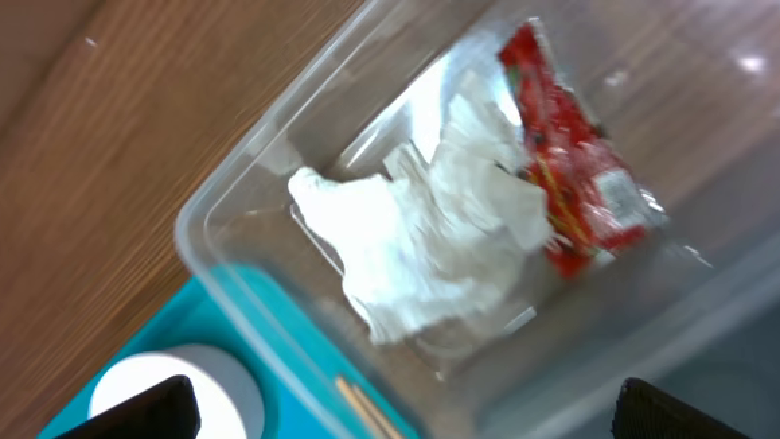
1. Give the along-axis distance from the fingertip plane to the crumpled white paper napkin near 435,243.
About 15.7 cm.
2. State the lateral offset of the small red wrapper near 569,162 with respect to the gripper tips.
Right: 8.9 cm.
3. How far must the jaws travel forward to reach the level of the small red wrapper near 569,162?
About 16.2 cm.
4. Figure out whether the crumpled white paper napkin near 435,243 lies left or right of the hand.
Right.
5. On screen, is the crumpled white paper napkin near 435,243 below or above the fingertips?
Above.
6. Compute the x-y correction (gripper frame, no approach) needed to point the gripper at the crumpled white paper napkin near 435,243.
Right: 1.7 cm and down: 3.5 cm.
